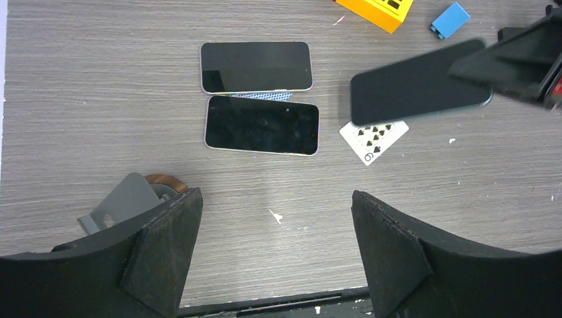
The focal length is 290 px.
**If you faced the camera, which of your ears, right or left, would be nearer to the yellow block at (385, 12)?
[A] right [B] left**
[B]

**Sweeping the gripper from the image's left edge toward its right edge, which object does it meet first, the phone at (244, 66) or the yellow block at (385, 12)?
[A] the phone [B] the yellow block**
[A]

**Measuring distance in pixels from the image's bottom edge, which of the yellow block at (385, 12) or the phone at (244, 66) is closer?
[A] the phone [B] the yellow block**
[A]

**Trading the positions of the phone at (244, 66) and the card at (369, 138), which of them, the phone at (244, 66) or the card at (369, 138), moves to the right?
[A] the phone [B] the card**
[A]

